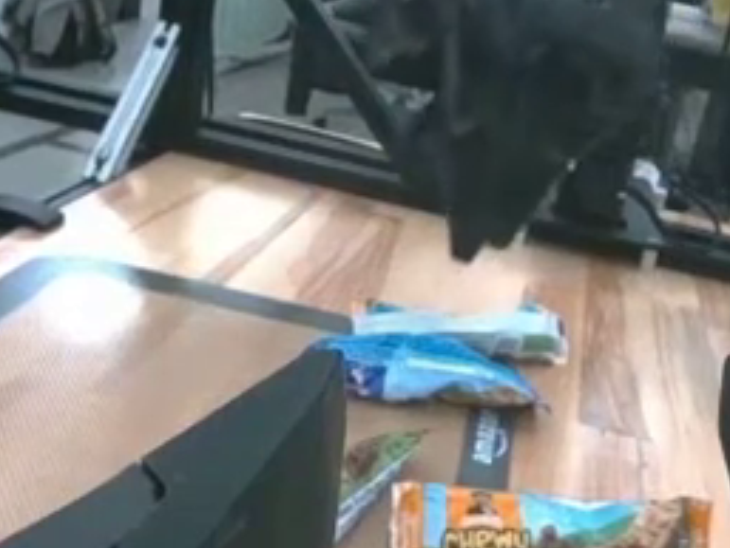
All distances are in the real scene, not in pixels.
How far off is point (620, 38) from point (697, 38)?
32.99 inches

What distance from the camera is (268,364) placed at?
0.495m

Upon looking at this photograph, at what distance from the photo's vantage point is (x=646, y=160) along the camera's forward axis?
78.1 centimetres

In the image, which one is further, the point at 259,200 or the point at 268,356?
the point at 259,200

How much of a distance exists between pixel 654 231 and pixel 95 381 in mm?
470

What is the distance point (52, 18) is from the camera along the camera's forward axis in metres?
4.509

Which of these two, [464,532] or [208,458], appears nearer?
[208,458]

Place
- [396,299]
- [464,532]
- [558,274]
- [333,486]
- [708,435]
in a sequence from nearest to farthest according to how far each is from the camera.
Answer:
[333,486] → [464,532] → [708,435] → [396,299] → [558,274]

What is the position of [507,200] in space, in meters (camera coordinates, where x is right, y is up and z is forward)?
(0.070, 0.036, 0.441)

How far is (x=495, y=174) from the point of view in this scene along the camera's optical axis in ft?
1.464

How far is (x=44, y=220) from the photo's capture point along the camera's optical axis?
61.2 cm

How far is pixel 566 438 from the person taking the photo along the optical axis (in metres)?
0.471

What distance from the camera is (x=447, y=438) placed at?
45.4 cm

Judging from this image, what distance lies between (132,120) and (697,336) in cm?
45.6

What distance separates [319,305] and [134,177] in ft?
0.787

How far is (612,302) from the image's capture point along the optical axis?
655mm

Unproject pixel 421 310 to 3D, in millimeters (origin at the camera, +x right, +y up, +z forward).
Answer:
(34, -21, 535)

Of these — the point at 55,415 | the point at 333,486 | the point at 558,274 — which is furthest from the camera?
the point at 558,274

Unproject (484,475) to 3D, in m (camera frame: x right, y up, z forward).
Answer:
(0.056, -0.093, 0.430)

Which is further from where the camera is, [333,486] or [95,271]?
[95,271]

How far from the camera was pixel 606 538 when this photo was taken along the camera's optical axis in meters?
0.362

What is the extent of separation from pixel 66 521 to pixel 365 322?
1.461 feet

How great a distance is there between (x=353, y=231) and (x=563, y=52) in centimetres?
31.5
